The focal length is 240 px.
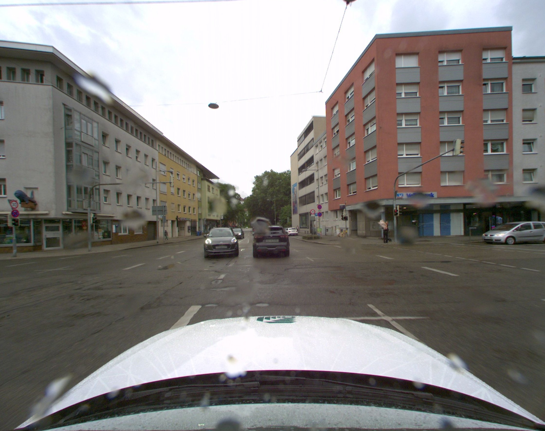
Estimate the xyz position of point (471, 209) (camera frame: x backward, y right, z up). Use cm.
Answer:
(-2208, 1862, 56)

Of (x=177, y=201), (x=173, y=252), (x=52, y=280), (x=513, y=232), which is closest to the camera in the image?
(x=52, y=280)

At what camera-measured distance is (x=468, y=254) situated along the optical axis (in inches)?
420

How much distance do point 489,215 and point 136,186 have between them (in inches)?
1640

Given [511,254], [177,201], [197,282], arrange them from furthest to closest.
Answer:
[177,201], [511,254], [197,282]

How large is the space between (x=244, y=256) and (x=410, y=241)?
15193mm

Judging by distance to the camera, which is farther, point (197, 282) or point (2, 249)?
point (2, 249)

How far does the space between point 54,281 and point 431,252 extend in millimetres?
15575

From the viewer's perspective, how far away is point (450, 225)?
73.5ft

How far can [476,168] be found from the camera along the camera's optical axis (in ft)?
71.9

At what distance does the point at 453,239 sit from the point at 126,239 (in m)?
33.3

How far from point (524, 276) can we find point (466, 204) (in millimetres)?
19693

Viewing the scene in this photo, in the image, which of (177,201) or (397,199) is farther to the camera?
(177,201)

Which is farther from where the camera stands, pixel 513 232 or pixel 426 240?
pixel 426 240

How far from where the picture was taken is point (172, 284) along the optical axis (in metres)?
6.36

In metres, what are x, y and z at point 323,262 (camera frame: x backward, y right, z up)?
(-9.33, 2.02, -1.87)

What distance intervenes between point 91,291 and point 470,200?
87.2ft

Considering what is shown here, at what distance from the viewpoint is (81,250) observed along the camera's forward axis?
19.4 m

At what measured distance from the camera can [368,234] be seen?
25.3 m

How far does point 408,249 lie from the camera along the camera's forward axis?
1387 cm

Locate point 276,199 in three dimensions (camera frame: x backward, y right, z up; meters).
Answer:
(-76.77, 1.21, 5.01)

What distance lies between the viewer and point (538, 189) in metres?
22.0

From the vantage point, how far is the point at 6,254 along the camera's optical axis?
17.4 m
